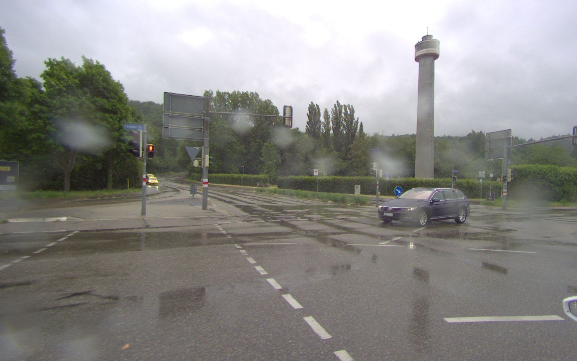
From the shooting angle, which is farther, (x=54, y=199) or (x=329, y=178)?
(x=329, y=178)

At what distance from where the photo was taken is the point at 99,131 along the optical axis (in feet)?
80.3

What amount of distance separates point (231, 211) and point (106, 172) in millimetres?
27849

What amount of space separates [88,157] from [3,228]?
27.4 m

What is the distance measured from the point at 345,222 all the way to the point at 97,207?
38.2 feet

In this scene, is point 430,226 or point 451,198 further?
point 451,198

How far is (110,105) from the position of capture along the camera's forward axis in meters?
25.2

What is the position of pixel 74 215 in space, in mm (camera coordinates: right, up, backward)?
(-7945, -1155, -10881)

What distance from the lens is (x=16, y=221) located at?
970cm

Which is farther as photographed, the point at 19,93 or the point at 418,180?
the point at 418,180

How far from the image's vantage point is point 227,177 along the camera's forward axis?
7770 cm

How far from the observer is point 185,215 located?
12268 millimetres

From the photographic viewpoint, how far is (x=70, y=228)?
350 inches

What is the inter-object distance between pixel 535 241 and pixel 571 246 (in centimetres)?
73

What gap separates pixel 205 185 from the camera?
1633 centimetres

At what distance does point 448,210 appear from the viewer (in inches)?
484

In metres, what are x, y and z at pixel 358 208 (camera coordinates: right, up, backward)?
(5.67, -2.07, -24.57)

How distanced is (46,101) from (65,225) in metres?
19.4

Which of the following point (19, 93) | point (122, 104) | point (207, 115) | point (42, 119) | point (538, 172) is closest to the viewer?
point (207, 115)

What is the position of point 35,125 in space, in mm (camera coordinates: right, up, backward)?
(-18822, 4034, -21846)

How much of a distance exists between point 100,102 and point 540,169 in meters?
44.7

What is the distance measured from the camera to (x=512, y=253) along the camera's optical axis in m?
6.69

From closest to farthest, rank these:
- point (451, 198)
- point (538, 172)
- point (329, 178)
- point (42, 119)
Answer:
1. point (451, 198)
2. point (42, 119)
3. point (538, 172)
4. point (329, 178)
